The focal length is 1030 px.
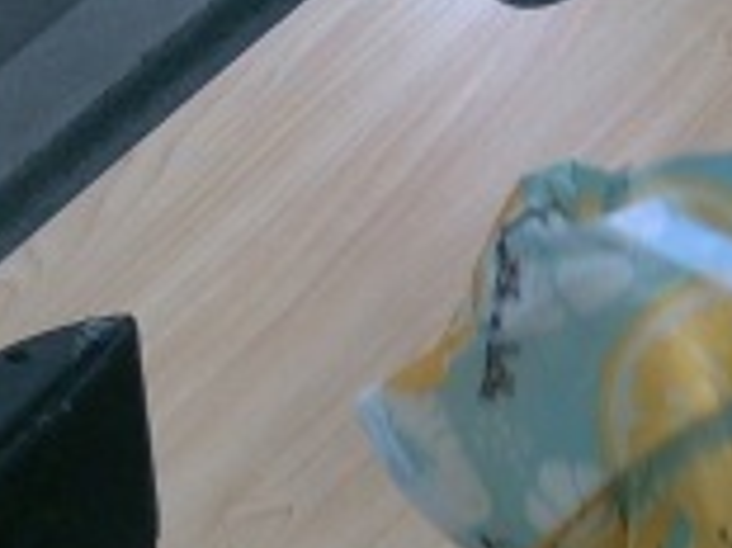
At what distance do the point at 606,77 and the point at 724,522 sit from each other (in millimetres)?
272

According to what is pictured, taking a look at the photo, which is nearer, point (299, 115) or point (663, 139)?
point (663, 139)

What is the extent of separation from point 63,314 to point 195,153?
86 millimetres

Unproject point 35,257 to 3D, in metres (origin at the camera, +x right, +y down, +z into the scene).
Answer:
(-0.135, -0.007, 0.448)

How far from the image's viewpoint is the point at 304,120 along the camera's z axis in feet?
1.438

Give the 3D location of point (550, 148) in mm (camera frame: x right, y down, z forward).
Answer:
(71, -47, 386)

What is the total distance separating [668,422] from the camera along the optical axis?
6.12 inches

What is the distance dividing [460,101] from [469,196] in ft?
0.160

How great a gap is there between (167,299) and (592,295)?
0.271 m

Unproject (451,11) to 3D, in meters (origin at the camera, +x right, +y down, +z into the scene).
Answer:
(0.038, -0.113, 0.444)

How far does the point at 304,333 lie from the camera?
37.9cm

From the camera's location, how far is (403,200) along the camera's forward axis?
1.301 feet

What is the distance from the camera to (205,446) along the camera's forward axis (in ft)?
1.204

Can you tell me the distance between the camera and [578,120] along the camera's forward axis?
388mm

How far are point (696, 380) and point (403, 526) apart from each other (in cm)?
18.6

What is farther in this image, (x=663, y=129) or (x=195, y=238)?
(x=195, y=238)

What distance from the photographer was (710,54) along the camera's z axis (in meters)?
0.384

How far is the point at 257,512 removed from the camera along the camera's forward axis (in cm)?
34.6

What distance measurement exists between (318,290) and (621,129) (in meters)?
0.128

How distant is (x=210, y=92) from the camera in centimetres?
46.8
